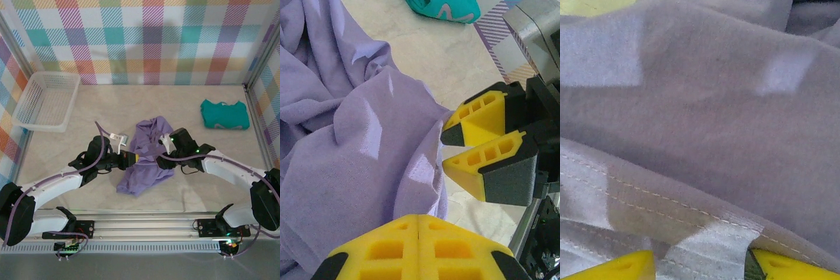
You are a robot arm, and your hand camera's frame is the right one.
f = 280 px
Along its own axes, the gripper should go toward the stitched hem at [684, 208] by 0 cm left and 2 cm up.
